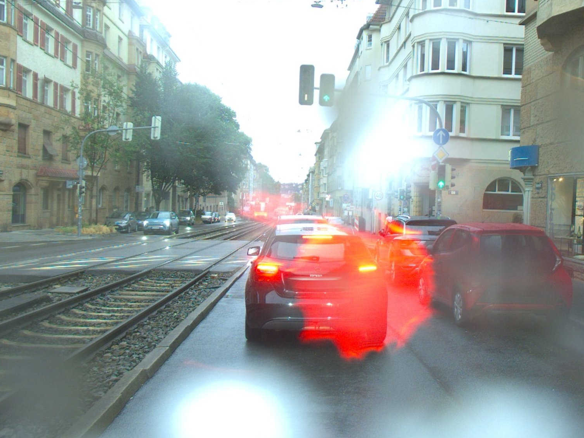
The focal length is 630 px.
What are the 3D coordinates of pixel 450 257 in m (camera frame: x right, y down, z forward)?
(2.49, 0.58, 9.82)

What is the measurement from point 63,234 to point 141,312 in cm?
2955

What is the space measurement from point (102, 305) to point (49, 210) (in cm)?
3340

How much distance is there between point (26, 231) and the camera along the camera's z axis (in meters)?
38.2

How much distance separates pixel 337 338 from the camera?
740 centimetres

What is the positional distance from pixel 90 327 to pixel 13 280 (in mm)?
5868

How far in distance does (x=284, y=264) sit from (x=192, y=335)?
1.58 metres

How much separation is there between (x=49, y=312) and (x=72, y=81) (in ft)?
128

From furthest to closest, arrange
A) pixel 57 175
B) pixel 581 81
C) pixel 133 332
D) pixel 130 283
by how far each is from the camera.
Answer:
1. pixel 57 175
2. pixel 581 81
3. pixel 130 283
4. pixel 133 332

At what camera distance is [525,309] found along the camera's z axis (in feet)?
29.5

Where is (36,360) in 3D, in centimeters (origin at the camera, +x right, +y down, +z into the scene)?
(-288, 151, 717)

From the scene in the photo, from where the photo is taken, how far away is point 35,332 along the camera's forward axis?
8.77 metres

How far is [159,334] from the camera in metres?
7.98

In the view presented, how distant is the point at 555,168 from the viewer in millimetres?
16603

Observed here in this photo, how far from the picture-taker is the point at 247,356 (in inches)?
283

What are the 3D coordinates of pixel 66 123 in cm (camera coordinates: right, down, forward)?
(-1330, -540, 3743)

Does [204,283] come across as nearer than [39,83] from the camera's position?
Yes

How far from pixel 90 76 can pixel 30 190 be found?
11920mm

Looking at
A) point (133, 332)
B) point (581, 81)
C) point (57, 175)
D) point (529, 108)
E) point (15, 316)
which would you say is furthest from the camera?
point (57, 175)

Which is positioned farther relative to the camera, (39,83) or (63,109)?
(63,109)

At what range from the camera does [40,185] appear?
4010 centimetres

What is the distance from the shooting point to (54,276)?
14.3m
